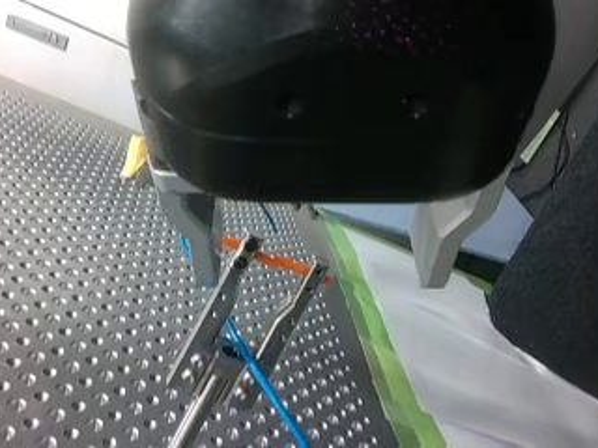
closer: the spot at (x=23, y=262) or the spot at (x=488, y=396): The spot at (x=23, y=262).
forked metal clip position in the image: (x=208, y=323)
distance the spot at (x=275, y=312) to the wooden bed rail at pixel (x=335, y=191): Not in view.
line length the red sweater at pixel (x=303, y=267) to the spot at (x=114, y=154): Red sweater not found.
